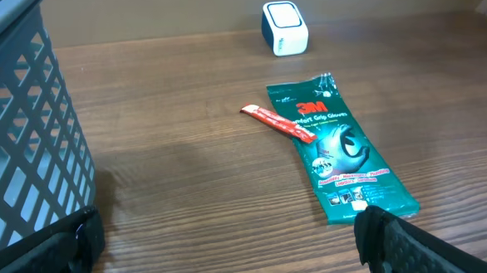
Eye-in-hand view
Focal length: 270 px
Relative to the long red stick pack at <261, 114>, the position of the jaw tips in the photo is lower.
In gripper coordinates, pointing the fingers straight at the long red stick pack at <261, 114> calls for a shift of 49 mm to the right and 126 mm down.
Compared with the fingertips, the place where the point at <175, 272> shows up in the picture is lower.
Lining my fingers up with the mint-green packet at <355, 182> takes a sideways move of 175 mm to the right.
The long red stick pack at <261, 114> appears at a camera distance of 490 mm.
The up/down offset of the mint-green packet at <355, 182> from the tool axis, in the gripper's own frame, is 173 mm down.
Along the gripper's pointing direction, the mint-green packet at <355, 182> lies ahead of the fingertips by 241 mm.
